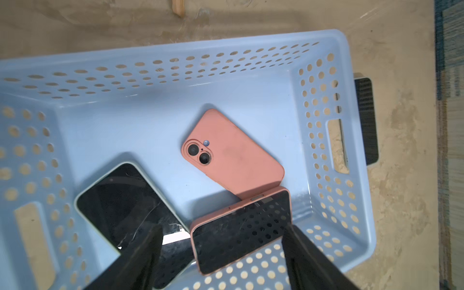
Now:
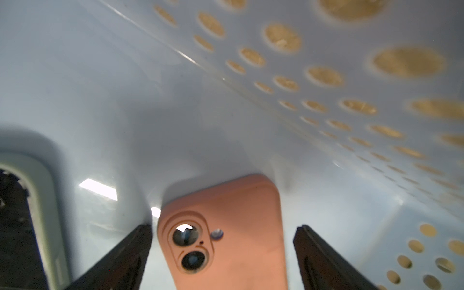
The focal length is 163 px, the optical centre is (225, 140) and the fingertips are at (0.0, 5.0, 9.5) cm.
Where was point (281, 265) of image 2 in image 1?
[247, 137]
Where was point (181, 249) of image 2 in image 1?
[196, 155]
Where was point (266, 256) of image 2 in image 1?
[235, 138]
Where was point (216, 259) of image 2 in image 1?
[214, 152]
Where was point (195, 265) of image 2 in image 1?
[207, 160]
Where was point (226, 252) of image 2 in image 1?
[215, 147]
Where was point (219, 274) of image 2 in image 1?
[221, 158]
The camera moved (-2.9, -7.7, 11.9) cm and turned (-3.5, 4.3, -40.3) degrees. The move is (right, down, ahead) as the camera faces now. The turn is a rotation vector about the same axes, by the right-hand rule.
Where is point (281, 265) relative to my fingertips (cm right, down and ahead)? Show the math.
Same point in image 1: (247, 137)
Lens distortion: small
Corrected for the turn = (247, 137) rotated by (3.5, -4.3, 40.3) degrees = (236, 139)
Shift in y = 139 − 265 = -126 px
Pixels from centre = 139 − 140 = -1 px
Depth = (focal length × move down − pixels from centre × move ahead) / shift = (163 × (-7.7) − (-1) × 11.9) / (-126) = (-1255.1 − (-11.9)) / (-126) = -1243.2 / (-126) = 9.9 cm
Right of the camera ≈ 3.4 cm
Down from the camera ≈ 7.2 cm
Offset = (right, down, depth) − fingertips = (3.4, 7.2, 9.9) − (0.0, 5.0, 9.5) = (3.4, 2.2, 0.4) cm
Between the fingers? no
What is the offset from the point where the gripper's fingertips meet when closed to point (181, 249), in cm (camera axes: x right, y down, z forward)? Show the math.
Same point in image 1: (196, 155)
Lens distortion: small
Corrected for the turn = (196, 155) rotated by (3.5, -4.3, 40.3) degrees = (185, 119)
Shift in y = 119 − 249 = -130 px
Pixels from centre = 119 − 140 = -21 px
Depth = (focal length × move down − pixels from centre × move ahead) / shift = (163 × (-7.7) − (-21) × 11.9) / (-130) = (-1255.1 − (-249.9)) / (-130) = -1005.2 / (-130) = 7.7 cm
Right of the camera ≈ -2.1 cm
Down from the camera ≈ 4.9 cm
Offset = (right, down, depth) − fingertips = (-2.1, 4.9, 7.7) − (0.0, 5.0, 9.5) = (-2.1, -0.1, -1.8) cm
Between the fingers? maybe
